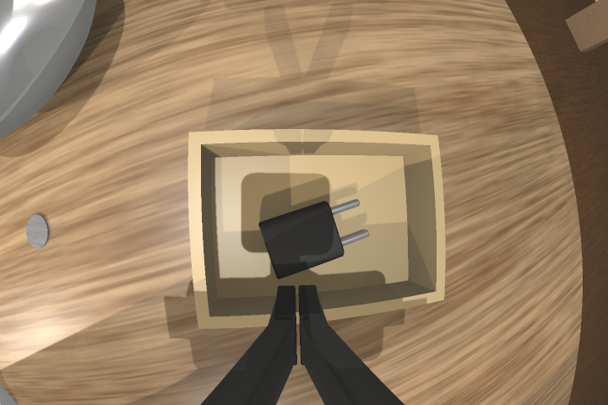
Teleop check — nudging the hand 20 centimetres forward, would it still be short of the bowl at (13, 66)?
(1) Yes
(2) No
(2) No
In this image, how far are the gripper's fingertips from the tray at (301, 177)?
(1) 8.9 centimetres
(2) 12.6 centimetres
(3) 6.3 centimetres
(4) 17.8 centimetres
(1) 8.9 centimetres
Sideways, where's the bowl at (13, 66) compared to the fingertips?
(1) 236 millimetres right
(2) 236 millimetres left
(2) 236 millimetres left
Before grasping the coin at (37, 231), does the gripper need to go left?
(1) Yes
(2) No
(1) Yes
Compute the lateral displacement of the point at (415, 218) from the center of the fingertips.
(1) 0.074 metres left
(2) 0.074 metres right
(2) 0.074 metres right
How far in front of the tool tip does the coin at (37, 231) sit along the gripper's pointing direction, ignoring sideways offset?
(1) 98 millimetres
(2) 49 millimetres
(2) 49 millimetres
